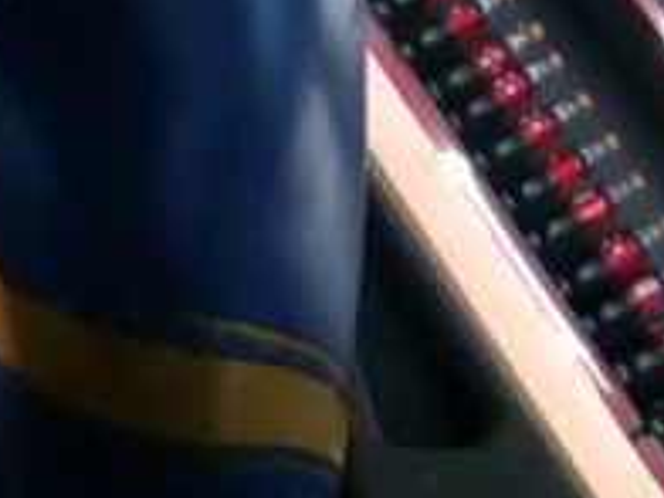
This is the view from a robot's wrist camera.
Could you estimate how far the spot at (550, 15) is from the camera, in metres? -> Roughly 2.414 metres.
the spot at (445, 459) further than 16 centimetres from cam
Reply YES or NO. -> NO
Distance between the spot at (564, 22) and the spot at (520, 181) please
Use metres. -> Roughly 0.349 metres.
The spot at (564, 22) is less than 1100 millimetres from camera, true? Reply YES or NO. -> NO
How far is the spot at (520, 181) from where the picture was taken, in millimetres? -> The spot at (520, 181) sits about 2369 millimetres away.
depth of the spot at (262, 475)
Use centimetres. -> About 6.8 centimetres.
